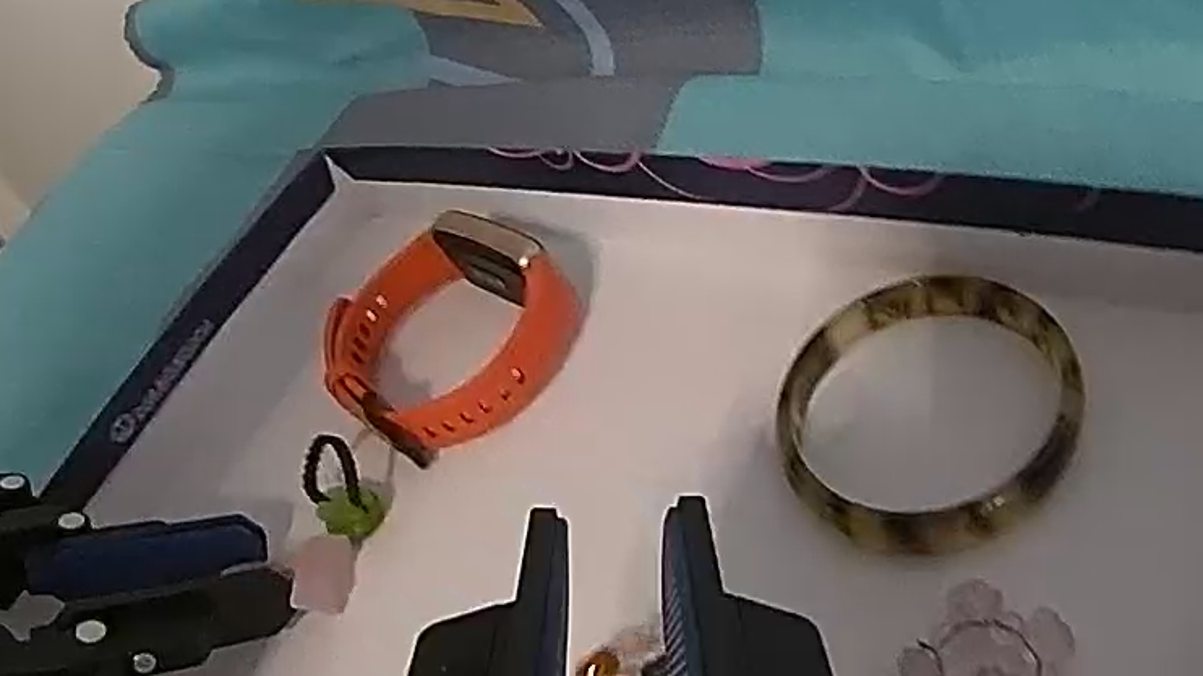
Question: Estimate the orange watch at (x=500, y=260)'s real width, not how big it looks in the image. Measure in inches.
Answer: ~2.4 in

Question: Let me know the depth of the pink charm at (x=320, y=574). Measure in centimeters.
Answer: ~22.5 cm

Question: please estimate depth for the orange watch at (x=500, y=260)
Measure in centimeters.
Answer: ~25.1 cm

